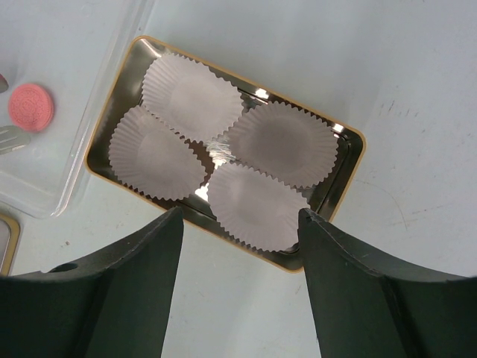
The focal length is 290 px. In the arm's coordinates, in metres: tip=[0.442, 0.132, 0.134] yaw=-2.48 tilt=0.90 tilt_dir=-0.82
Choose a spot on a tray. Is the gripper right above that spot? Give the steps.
Tray: at (325, 195)
Spot straight below the gripper: (253, 201)
Gap right in the picture ~ 0.057 m
Gap up in the picture ~ 0.005 m
Picture right, in the arm's axes = (cos(yaw), sin(yaw)) = (cos(-2.48), sin(-2.48)) = (-0.789, -0.614)
Picture up, in the arm's axes = (-sin(yaw), cos(yaw)) = (0.614, -0.789)
Move = gap right * picture right + gap up * picture up = 0.057 * (-0.789, -0.614) + 0.005 * (0.614, -0.789) = (-0.042, -0.039) m
Goal = tip + move = (0.442, 0.132) + (-0.042, -0.039) = (0.400, 0.093) m
Length of the move = sqrt((-0.042)**2 + (-0.039)**2) = 0.057 m
Lined up (within 0.02 m)? 0.057 >= 0.02, so no
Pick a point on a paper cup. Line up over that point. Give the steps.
Paper cup: at (151, 160)
Spot straight below the gripper: (253, 201)
Gap right in the picture ~ -0.087 m
Gap up in the picture ~ 0.035 m
Picture right, in the arm's axes = (cos(yaw), sin(yaw)) = (cos(-2.48), sin(-2.48)) = (-0.789, -0.614)
Picture up, in the arm's axes = (-sin(yaw), cos(yaw)) = (0.614, -0.789)
Move = gap right * picture right + gap up * picture up = -0.087 * (-0.789, -0.614) + 0.035 * (0.614, -0.789) = (0.090, 0.026) m
Goal = tip + move = (0.442, 0.132) + (0.090, 0.026) = (0.532, 0.158) m
Length of the move = sqrt(0.090**2 + 0.026**2) = 0.094 m
Lined up before moving (within 0.02 m)? 0.094 >= 0.02, so no
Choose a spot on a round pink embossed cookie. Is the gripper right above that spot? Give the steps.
Round pink embossed cookie: at (30, 104)
Spot straight below the gripper: (253, 201)
Gap right in the picture ~ -0.217 m
Gap up in the picture ~ 0.093 m
Picture right, in the arm's axes = (cos(yaw), sin(yaw)) = (cos(-2.48), sin(-2.48)) = (-0.789, -0.614)
Picture up, in the arm's axes = (-sin(yaw), cos(yaw)) = (0.614, -0.789)
Move = gap right * picture right + gap up * picture up = -0.217 * (-0.789, -0.614) + 0.093 * (0.614, -0.789) = (0.228, 0.060) m
Goal = tip + move = (0.442, 0.132) + (0.228, 0.060) = (0.670, 0.192) m
Length of the move = sqrt(0.228**2 + 0.060**2) = 0.236 m
Lined up (within 0.02 m)? 0.236 >= 0.02, so no
